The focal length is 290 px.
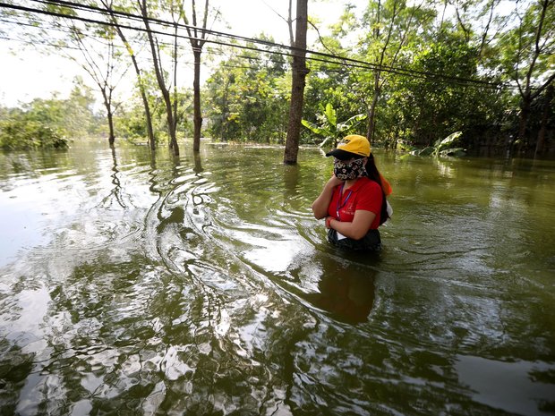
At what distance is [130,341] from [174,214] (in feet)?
10.4

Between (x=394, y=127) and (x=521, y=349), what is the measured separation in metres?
27.0

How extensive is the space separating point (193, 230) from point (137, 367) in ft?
8.39

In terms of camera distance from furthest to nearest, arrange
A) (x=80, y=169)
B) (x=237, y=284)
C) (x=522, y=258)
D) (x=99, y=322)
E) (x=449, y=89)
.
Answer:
(x=449, y=89) > (x=80, y=169) > (x=522, y=258) > (x=237, y=284) > (x=99, y=322)

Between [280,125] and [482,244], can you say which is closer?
[482,244]

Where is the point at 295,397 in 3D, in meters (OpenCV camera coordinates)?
(0.10, 1.07, 1.62)

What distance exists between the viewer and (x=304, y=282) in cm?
289

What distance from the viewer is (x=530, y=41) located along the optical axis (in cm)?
1673

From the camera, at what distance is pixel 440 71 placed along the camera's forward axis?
18.2 metres

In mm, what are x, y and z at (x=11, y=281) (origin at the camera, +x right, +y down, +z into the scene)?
(-2652, 731, 2848)

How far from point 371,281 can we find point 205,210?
3358 mm

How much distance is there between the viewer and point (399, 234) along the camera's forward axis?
13.9 feet

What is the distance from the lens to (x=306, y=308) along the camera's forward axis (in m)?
2.45

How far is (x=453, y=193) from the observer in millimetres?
6988

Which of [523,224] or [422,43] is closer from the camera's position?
[523,224]

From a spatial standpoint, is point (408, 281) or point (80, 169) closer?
point (408, 281)

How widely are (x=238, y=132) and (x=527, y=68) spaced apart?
29593 millimetres

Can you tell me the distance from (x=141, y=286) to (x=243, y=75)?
18253 mm

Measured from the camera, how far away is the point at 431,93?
19.4 meters

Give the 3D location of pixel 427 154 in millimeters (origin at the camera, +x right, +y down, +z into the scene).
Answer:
(9495, -3401, 18109)

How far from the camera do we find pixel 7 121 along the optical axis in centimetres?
2234

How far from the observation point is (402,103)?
69.4 feet

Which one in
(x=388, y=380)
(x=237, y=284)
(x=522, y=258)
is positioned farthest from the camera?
(x=522, y=258)
